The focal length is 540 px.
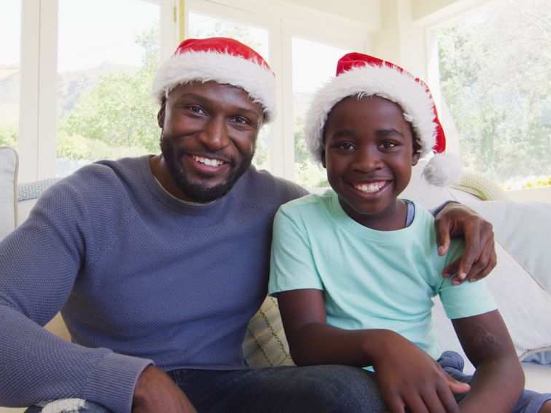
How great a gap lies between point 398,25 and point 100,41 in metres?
2.97

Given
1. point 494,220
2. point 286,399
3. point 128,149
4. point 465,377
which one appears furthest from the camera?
point 128,149

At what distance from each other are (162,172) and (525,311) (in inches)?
38.4

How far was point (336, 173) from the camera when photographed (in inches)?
41.5

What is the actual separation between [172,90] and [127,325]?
19.5 inches

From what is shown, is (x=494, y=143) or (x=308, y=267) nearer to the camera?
(x=308, y=267)

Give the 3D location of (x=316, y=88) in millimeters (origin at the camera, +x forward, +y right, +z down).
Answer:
(1167, 88, -254)

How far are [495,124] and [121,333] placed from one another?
4.77m

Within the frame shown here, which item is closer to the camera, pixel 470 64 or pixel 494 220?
pixel 494 220

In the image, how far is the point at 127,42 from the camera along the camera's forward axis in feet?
14.0

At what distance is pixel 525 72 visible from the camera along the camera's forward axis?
481 centimetres

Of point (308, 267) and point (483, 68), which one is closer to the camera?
point (308, 267)

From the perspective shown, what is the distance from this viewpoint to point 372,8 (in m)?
5.61

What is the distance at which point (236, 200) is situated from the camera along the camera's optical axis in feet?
3.86

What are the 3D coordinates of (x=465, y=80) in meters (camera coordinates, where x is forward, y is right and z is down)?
(5.34, 1.85, -1.24)

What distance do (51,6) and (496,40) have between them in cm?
384

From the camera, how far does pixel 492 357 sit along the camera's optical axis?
94 cm

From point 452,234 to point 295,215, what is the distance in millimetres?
306

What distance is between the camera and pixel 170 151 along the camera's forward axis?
43.2 inches

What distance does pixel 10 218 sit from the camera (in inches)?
52.9

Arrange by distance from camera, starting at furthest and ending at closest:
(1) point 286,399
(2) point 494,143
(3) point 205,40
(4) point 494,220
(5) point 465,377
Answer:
1. (2) point 494,143
2. (4) point 494,220
3. (3) point 205,40
4. (5) point 465,377
5. (1) point 286,399

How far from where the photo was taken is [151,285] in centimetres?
101

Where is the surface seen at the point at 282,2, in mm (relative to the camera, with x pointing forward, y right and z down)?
(4946, 61, -1869)
